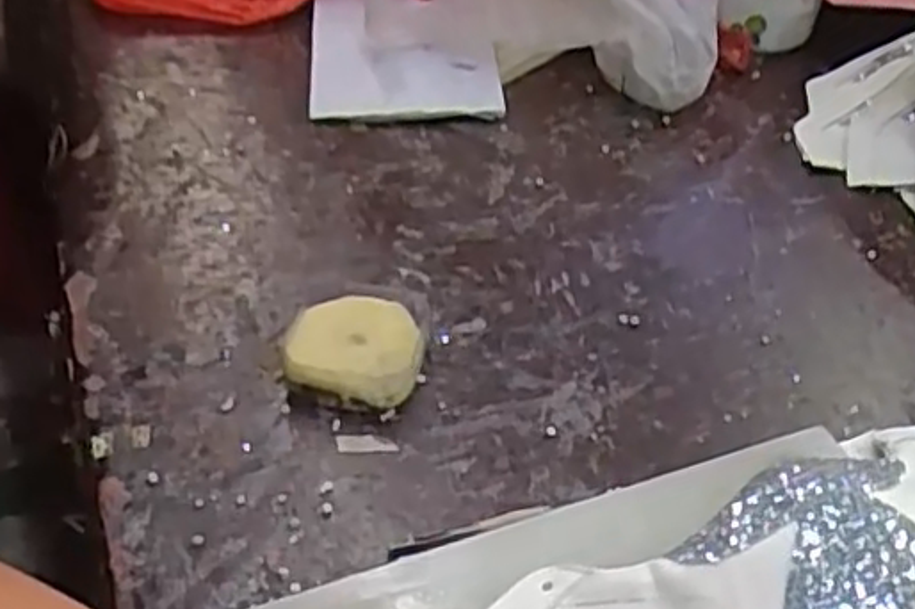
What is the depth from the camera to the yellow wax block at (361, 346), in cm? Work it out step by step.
Opposite edges: (281, 353), (424, 353)
Physical size across the view ~ 7.0 cm
Size in pixels = 424 - 281 = 143 px
Focal length ~ 1040 px
Depth = focal length * physical size / size in pixels = 1040 * 7.0 / 143 = 50.9 cm
